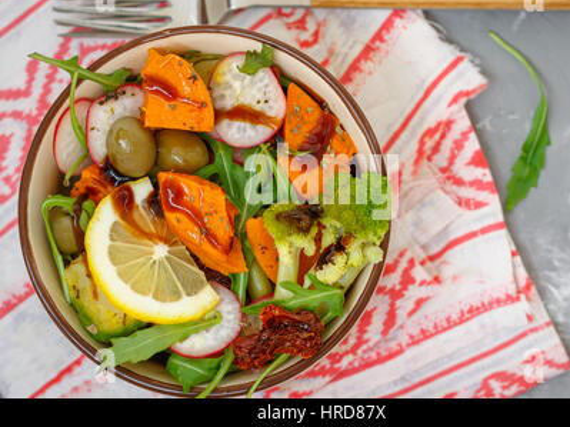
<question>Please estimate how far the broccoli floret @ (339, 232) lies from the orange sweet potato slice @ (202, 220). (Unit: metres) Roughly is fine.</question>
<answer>That's roughly 0.05 m.</answer>
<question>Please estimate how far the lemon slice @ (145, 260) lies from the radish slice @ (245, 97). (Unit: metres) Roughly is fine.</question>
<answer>That's roughly 0.07 m.</answer>
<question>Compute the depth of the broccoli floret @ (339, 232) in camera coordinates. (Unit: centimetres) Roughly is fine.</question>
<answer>That's 34 cm.</answer>
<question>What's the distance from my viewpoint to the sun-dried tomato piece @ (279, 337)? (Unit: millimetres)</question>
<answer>About 332 mm.</answer>
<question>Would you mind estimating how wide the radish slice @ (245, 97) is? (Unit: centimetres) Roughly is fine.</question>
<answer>It's about 3 cm across.</answer>
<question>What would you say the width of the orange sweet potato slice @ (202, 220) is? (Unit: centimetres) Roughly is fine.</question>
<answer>Around 2 cm, I'd say.</answer>
